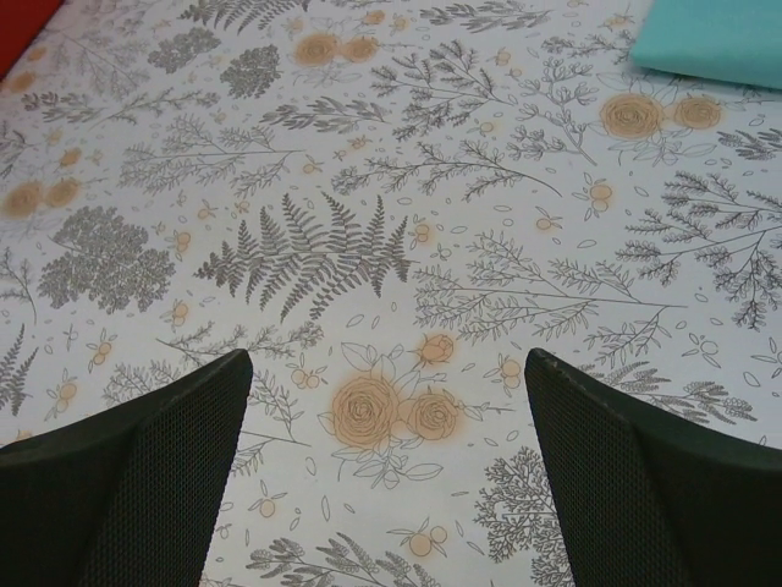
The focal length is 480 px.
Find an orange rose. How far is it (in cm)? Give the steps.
Location: (364, 404)
Edges: (365, 378), (365, 448)
Apparent size = 448 - 378 = 70 px
True size ≈ 4.0 cm
Distance from the camera = focal length × true size / apparent size = 480 × 4.0 / 70 = 27.4 cm
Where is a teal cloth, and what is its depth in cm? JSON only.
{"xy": [717, 39], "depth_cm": 30.2}
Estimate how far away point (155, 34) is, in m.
0.469
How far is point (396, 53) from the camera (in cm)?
39.2
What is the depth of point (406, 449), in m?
0.270
